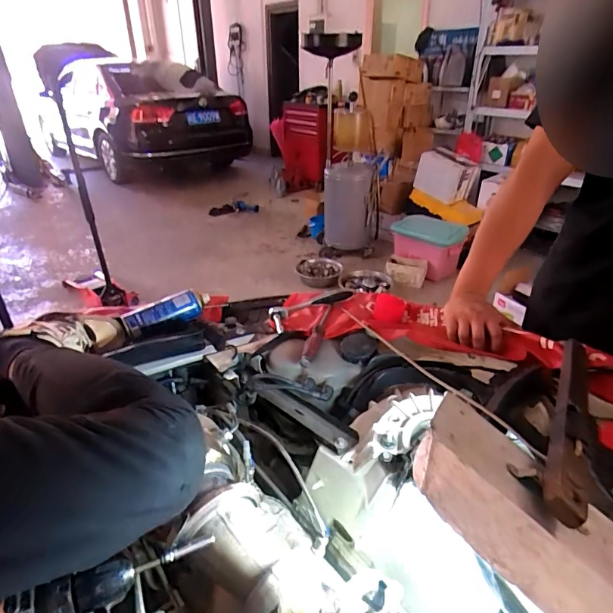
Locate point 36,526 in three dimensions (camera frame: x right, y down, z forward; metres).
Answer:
(-0.224, 0.182, 0.355)

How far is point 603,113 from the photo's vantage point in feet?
3.057

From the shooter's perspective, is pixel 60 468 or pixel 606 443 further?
pixel 606 443

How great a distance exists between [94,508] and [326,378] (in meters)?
0.495

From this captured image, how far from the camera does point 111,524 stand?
1.251ft

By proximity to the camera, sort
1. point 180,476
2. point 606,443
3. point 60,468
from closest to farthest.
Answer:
point 60,468 → point 180,476 → point 606,443

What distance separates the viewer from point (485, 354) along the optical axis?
0.782 metres

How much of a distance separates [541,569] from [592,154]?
1.062 metres

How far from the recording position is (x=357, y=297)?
1.043 meters

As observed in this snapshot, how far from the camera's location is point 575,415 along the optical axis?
481 mm

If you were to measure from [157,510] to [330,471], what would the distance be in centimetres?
31.1

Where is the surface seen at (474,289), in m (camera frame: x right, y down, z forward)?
(0.388, -0.039, 0.990)

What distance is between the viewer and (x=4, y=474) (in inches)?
14.31

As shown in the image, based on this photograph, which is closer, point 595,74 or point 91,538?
point 91,538

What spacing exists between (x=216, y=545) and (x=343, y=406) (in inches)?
14.52

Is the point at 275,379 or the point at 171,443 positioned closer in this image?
the point at 171,443

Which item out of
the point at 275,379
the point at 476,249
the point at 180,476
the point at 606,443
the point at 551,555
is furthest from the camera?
the point at 476,249

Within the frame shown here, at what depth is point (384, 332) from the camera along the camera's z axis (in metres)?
0.876

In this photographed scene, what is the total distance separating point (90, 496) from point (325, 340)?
54.9cm

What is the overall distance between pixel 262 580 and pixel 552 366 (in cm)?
56.6

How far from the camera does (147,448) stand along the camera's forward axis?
41.7 centimetres

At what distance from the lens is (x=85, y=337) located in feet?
2.662

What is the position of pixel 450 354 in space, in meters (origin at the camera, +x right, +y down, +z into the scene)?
(0.273, 0.091, 0.809)
